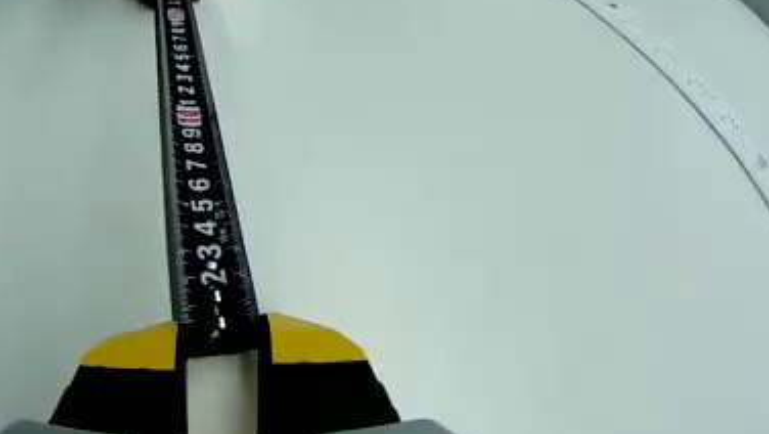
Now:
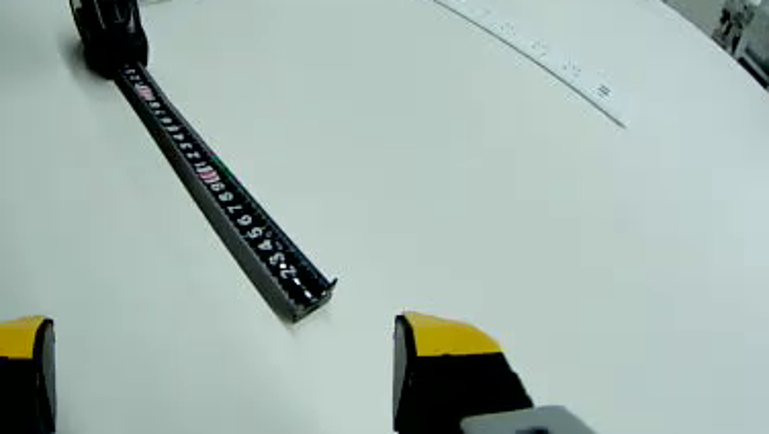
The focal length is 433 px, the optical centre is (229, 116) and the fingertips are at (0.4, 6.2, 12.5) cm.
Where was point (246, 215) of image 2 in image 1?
[205, 180]
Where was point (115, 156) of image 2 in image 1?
[125, 88]
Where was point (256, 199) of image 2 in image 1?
[231, 163]
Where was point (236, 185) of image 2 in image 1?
[215, 138]
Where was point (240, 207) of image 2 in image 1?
[203, 167]
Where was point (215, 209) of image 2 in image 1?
[170, 157]
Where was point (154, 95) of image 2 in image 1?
[185, 21]
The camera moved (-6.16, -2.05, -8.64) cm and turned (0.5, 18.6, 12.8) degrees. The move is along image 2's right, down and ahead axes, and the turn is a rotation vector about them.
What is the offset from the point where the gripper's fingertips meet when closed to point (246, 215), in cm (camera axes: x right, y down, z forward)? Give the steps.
In image 1: (205, 180)
Lens distortion: small
Corrected for the turn = (205, 180) rotated by (-0.5, -18.6, -12.8) degrees = (74, 209)
Disparity in x = 74 - 246 = -172 px
Pixels from centre = 74 - 229 = -155 px
Depth = (focal length * move right - pixels from centre * move ahead) / disparity = (433 * (-6.16) - (-155) * (-8.64)) / (-172) = (-2667.28 - 1339.2) / (-172) = -4006.48 / (-172) = 23.3 cm
Right of the camera ~ 0.9 cm
Down from the camera ~ 5.5 cm
From the fingertips = (right, down, depth) - fingertips = (0.9, 5.5, 23.3) - (0.4, 6.2, 12.5) = (0.5, -0.7, 10.8) cm
Between the fingers? no
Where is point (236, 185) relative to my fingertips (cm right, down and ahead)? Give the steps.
In image 1: (215, 138)
Lens distortion: small
Corrected for the turn = (215, 138) rotated by (-0.5, -18.6, -12.8) degrees = (75, 162)
Disparity in x = 75 - 236 = -161 px
Pixels from centre = 75 - 229 = -154 px
Depth = (focal length * move right - pixels from centre * move ahead) / disparity = (433 * (-6.16) - (-154) * (-8.64)) / (-161) = (-2667.28 - 1330.56) / (-161) = -3997.84 / (-161) = 24.8 cm
Right of the camera = (x - centre x) * depth / focal length = (236 - 229) * 24.8 / 433 = 0.4 cm
Down from the camera = (y - centre y) * depth / focal length = (185 - 116) * 24.8 / 433 = 4.0 cm
From the fingertips = (right, down, depth) - fingertips = (0.4, 4.0, 24.8) - (0.4, 6.2, 12.5) = (0.0, -2.2, 12.3) cm
Between the fingers? no
